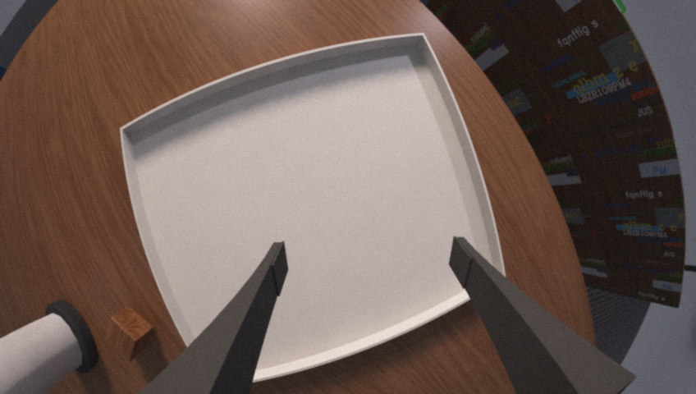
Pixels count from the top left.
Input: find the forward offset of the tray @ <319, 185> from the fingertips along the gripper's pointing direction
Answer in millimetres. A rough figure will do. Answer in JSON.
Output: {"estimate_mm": 82}
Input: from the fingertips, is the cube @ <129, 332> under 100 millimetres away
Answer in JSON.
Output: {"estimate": false}
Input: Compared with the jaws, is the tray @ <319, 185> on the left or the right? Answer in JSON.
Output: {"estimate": "left"}
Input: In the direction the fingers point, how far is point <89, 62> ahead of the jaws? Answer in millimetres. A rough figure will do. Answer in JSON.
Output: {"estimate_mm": 98}
